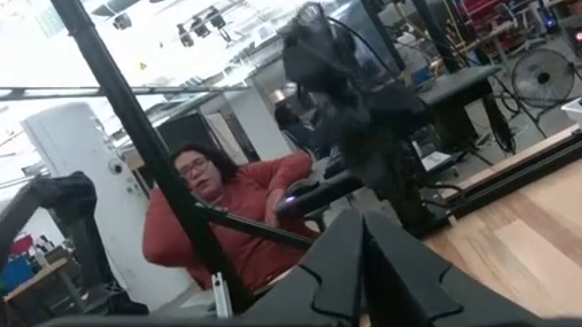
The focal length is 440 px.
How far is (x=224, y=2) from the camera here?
4.59 m

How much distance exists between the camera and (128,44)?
13.934 feet

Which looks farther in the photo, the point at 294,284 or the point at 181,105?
the point at 181,105

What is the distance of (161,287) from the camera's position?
3.78 metres

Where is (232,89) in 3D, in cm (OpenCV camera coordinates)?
(-61.1, -79.2, 472.8)

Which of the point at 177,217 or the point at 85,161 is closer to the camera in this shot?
the point at 177,217

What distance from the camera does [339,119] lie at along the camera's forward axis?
526 millimetres

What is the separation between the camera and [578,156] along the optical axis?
677mm

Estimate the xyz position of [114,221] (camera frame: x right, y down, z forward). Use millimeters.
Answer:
(-1439, 476, 3725)

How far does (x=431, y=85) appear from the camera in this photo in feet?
4.63

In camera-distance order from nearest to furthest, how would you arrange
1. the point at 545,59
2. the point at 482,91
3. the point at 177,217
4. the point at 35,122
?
the point at 177,217
the point at 482,91
the point at 545,59
the point at 35,122

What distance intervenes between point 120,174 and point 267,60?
6.259 ft

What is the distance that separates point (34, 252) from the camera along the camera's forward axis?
3.68 meters

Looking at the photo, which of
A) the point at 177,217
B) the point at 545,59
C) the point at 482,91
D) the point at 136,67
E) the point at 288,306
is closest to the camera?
the point at 288,306

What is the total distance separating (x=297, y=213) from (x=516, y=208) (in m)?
0.72

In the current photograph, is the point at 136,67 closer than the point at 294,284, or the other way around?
the point at 294,284

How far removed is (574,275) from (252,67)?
14.754ft

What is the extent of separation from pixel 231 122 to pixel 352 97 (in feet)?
13.95

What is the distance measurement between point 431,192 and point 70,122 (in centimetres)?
361.2

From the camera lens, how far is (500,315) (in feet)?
0.19

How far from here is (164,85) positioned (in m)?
4.58

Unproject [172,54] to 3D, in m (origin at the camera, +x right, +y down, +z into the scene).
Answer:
(-1.209, -1.122, 4.587)

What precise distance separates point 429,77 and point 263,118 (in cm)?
333.3
